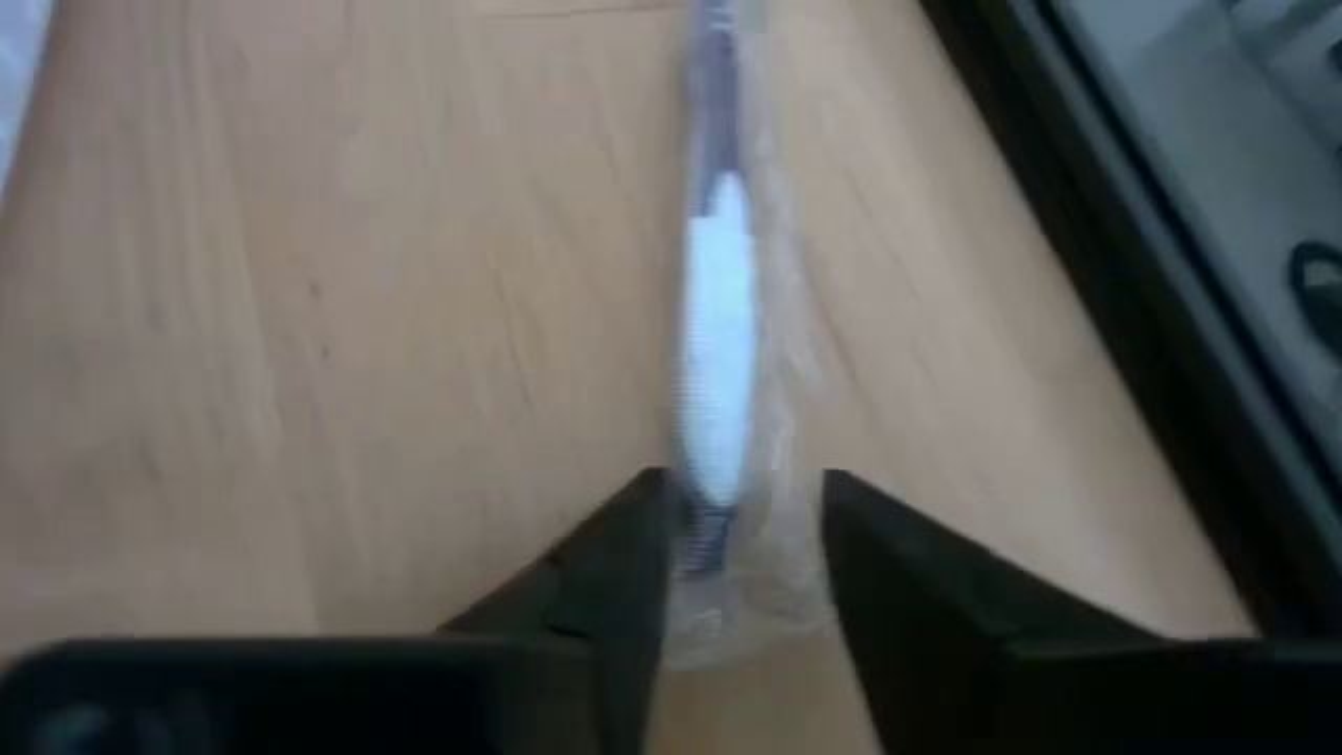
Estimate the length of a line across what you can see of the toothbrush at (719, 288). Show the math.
Real size ≈ 1.1 cm
Edges: (683, 287), (755, 289)
Size in pixels = √((755 − 683)² + (289 − 287)²) = 72 px
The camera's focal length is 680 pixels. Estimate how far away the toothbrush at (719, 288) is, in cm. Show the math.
Distance from the camera = focal length × real size / size in pixels = 680 × 1.1 / 72 = 10.4 cm
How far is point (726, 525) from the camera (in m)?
0.096
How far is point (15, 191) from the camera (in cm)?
8.3
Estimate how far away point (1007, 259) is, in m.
0.131
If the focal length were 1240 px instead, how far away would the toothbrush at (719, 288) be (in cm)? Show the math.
Distance from the camera = focal length × real size / size in pixels = 1240 × 1.1 / 72 = 18.9 cm
